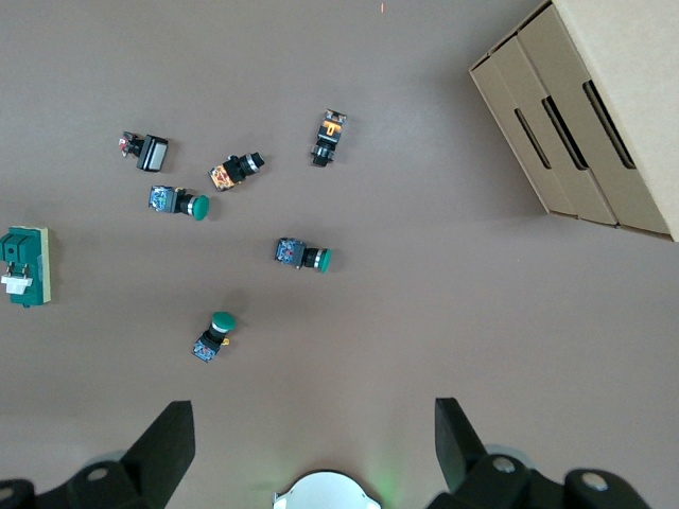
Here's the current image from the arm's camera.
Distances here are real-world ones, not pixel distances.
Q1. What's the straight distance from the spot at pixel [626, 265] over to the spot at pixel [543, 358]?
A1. 0.191 m

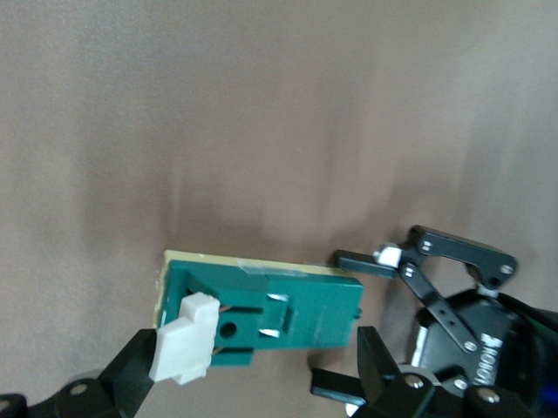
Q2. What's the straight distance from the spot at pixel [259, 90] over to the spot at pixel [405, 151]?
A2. 0.113 m

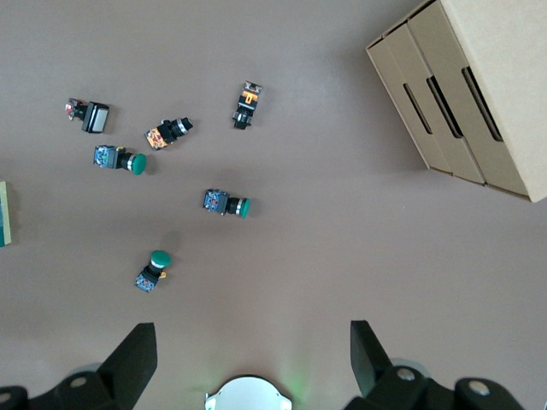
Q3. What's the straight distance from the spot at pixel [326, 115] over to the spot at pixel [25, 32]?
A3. 0.510 m

